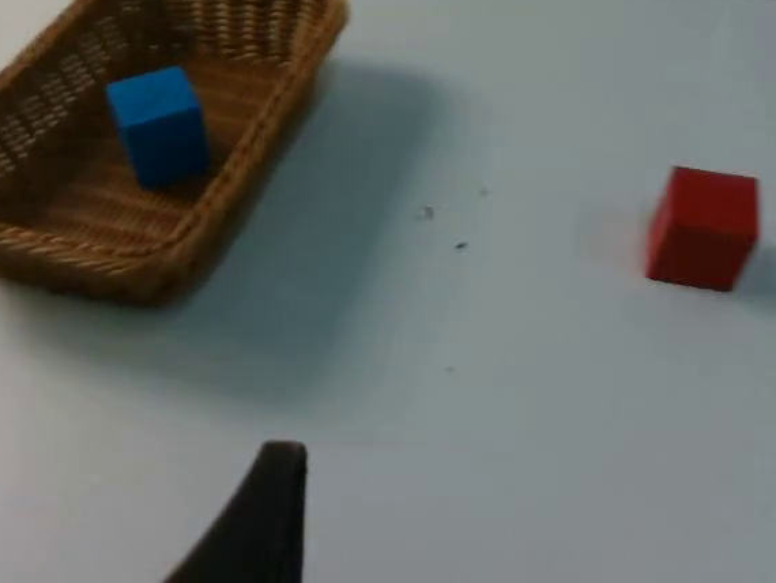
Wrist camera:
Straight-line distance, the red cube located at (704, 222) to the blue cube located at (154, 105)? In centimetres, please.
32.5 centimetres

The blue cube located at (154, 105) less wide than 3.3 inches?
yep

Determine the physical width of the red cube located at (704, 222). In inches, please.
2.3 inches

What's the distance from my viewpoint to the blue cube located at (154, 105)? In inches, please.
20.2 inches

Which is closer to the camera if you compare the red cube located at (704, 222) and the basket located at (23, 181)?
the red cube

